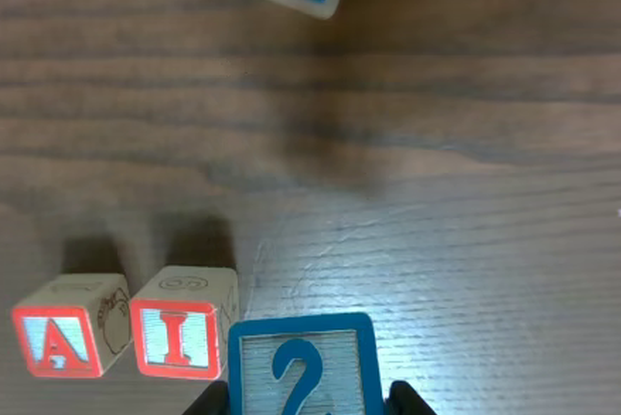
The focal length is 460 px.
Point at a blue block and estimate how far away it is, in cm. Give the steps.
Position in the image: (306, 395)
Edges: (230, 403), (381, 390)
Apparent size = sqrt((381 - 230)^2 + (403 - 390)^2) = 152 px
Physical size: about 2.8 cm
Depth = focal length * physical size / apparent size = 460 * 2.8 / 152 = 8.5 cm
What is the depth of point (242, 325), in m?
0.089
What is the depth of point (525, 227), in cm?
16.1
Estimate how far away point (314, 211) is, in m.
0.168
